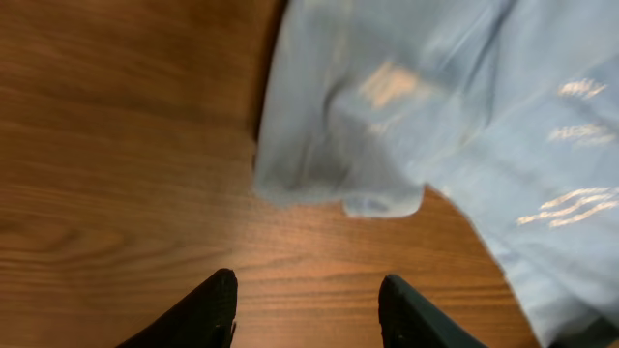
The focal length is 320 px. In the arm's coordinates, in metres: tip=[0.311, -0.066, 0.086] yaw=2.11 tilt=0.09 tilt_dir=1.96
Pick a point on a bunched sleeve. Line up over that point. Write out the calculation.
Bunched sleeve: pixel (338, 174)
Going straight down, the gripper lands at: (295, 162)
Gap right in the image ~ 0.024 m
Gap up in the image ~ -0.007 m
Image right, in the arm's axes = (cos(yaw), sin(yaw)) = (cos(2.11), sin(2.11)) = (-0.513, 0.858)
Image up, in the arm's axes = (-sin(yaw), cos(yaw)) = (-0.858, -0.513)
Move = gap right * image right + gap up * image up = 0.024 * (-0.513, 0.858) + (-0.007) * (-0.858, -0.513) = (-0.006, 0.024) m
Goal = tip + move = (0.311, -0.066) + (-0.006, 0.024) = (0.305, -0.042) m
Length of the move = sqrt((-0.006)**2 + 0.024**2) = 0.025 m
Lined up to begin with (within 0.02 m)? 0.025 >= 0.02, so no
